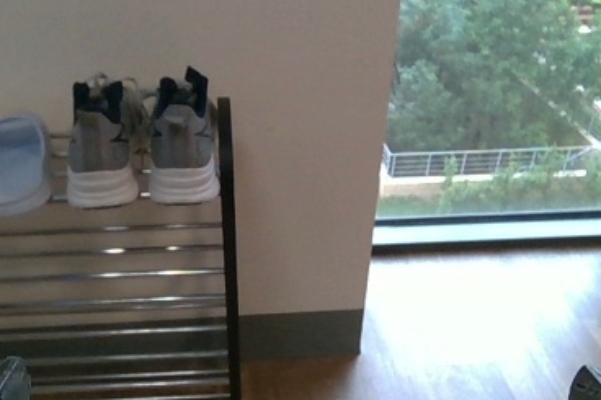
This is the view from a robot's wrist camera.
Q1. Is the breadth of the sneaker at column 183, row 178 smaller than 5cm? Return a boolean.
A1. False

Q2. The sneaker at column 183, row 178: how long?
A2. 13.5cm.

